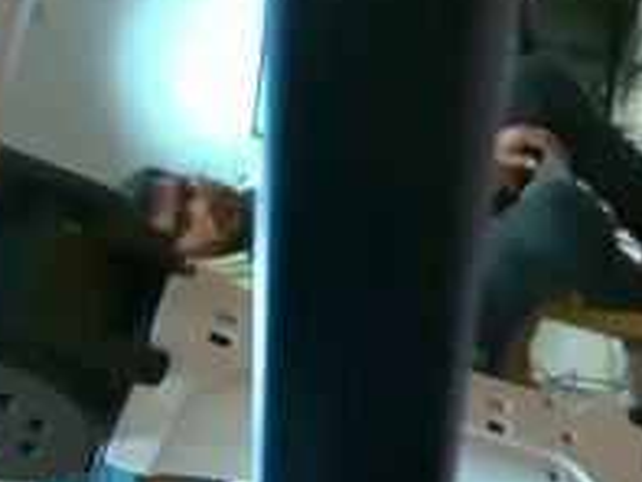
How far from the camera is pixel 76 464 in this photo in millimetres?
348

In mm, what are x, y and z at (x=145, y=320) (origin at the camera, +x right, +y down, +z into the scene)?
(-59, 27, 370)

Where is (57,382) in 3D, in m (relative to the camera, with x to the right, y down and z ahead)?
(-0.079, 0.043, 0.329)

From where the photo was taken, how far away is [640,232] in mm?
2227

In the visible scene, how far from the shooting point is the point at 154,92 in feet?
12.45

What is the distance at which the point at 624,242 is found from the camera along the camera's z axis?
222.9cm

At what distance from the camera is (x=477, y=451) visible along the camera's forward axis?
1.232ft

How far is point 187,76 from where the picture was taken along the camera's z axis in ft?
12.35

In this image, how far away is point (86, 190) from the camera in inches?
14.86

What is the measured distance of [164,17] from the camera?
3.72m

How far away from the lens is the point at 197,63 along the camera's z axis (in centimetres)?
374.6

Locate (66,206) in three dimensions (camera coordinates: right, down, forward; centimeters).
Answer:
(-8.5, -1.2, 36.8)
